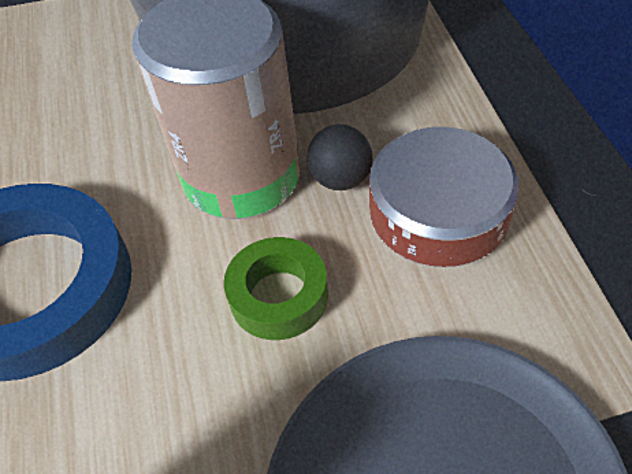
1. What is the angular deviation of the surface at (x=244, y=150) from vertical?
About 0°.
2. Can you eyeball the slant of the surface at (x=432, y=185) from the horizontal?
About 0°.
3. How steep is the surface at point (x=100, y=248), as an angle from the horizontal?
About 0°.
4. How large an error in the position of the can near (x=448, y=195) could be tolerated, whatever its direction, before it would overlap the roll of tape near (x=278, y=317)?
About 0.040 metres.
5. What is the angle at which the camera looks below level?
About 53°.
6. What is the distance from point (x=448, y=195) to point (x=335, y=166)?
About 0.068 metres.
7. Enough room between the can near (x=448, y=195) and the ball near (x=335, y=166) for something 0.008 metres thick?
No.
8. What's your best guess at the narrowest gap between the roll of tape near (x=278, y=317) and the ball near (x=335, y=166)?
About 0.045 metres.
